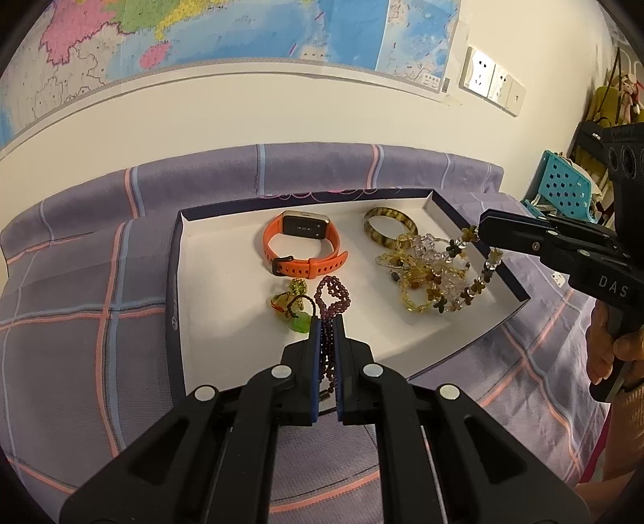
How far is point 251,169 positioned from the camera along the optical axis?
27.7 cm

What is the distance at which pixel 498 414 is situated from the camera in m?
0.13

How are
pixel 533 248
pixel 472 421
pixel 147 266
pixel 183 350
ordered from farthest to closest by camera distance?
pixel 147 266 > pixel 183 350 > pixel 533 248 > pixel 472 421

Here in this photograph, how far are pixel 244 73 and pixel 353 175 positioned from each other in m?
0.20

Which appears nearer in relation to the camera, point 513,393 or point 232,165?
point 513,393

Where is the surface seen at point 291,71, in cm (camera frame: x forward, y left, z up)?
(22.8, 3.8, 22.2)

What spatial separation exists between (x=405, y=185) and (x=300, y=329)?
322mm

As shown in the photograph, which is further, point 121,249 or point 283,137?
point 283,137

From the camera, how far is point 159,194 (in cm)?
24.1

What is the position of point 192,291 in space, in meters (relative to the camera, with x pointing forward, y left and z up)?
(0.172, 0.101, -0.024)

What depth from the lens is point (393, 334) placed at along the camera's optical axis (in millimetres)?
175

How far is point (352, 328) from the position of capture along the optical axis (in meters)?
0.17

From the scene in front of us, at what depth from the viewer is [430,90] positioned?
300 mm

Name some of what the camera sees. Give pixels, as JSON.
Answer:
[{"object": "purple beaded strand", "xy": [331, 296]}, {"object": "brown-and-clear flower-bead bracelet", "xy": [462, 282]}]

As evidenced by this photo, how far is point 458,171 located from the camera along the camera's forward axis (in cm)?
41.7

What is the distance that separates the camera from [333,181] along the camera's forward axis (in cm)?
33.2

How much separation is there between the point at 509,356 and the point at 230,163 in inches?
14.19

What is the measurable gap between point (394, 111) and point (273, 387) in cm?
37.8
